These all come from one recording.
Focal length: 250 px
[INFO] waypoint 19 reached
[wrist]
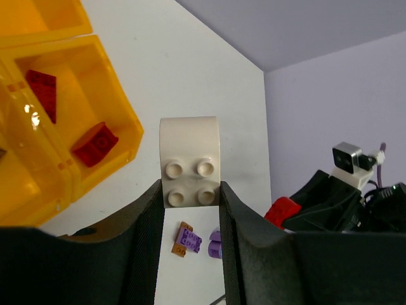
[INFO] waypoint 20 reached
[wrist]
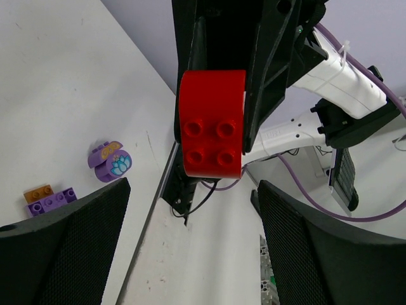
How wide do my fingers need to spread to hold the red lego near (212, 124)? 3.1 centimeters
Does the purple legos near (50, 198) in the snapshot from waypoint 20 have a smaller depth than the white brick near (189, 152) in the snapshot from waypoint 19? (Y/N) N
